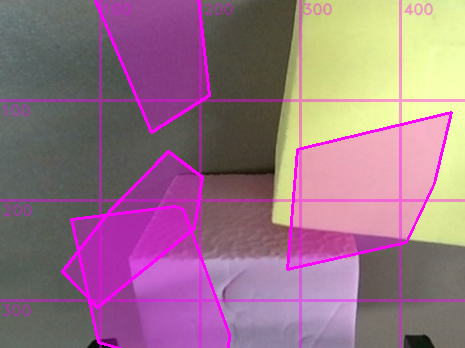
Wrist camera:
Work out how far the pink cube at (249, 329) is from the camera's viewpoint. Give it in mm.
~131 mm

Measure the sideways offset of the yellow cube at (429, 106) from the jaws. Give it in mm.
41 mm right

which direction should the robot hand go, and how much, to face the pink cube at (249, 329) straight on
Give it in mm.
2 mm left, then 20 mm up

